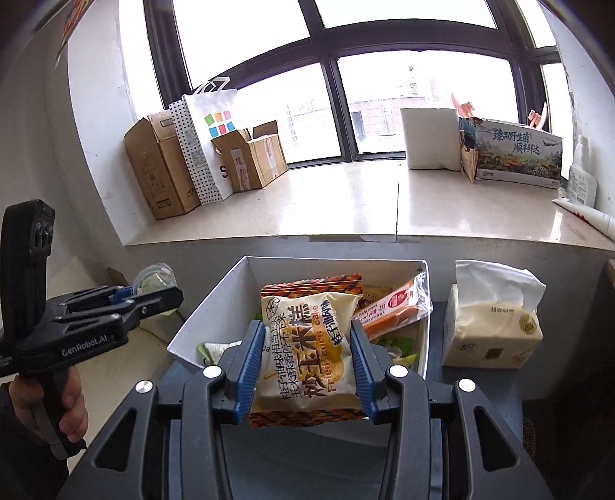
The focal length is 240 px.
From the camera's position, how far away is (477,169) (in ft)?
1.421

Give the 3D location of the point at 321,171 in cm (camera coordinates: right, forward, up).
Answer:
(6.2, 74.3, 31.4)

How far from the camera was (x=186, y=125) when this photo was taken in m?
0.598

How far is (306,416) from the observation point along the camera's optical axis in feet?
0.305

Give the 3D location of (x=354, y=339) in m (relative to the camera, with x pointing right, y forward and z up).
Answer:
(0.023, 0.100, -0.033)

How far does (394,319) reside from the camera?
0.236 m

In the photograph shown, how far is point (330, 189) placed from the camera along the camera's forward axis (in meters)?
0.556

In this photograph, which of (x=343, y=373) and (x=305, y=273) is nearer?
(x=343, y=373)

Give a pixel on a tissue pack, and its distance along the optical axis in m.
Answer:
(492, 315), 0.215 m

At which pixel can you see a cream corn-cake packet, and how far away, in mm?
(308, 346), 103 mm

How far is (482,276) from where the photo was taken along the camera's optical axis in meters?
0.225

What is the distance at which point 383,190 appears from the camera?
0.485m

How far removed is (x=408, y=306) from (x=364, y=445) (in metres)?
0.173

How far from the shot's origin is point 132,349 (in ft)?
2.589

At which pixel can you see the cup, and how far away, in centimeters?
[154, 276], 17.4 centimeters

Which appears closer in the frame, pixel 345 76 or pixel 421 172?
pixel 421 172

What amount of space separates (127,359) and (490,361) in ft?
3.789

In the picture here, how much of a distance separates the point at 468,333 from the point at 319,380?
225 mm

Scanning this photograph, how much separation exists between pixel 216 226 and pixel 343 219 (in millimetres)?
309

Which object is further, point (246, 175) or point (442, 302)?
point (246, 175)
